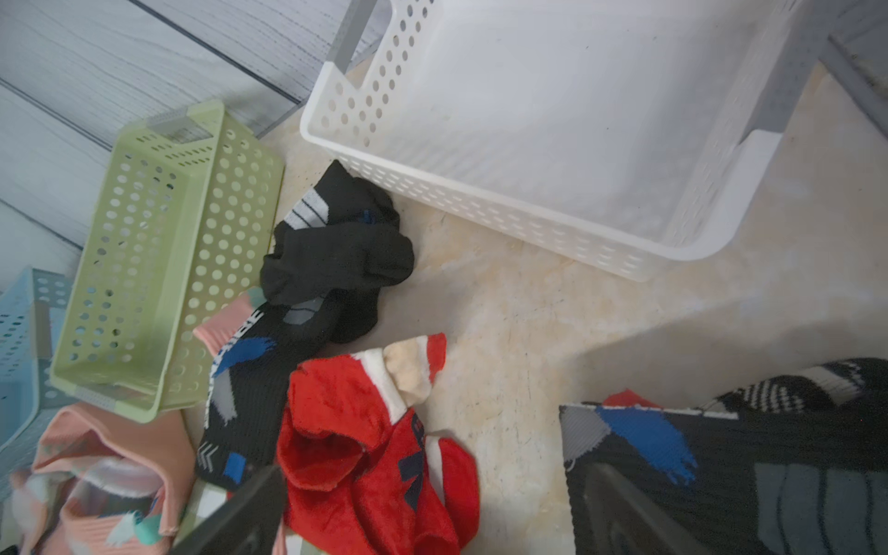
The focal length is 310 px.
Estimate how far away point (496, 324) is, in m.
0.250
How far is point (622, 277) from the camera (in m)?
0.222
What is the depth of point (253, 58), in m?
0.361
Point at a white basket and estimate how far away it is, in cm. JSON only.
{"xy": [587, 124], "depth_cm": 24.9}
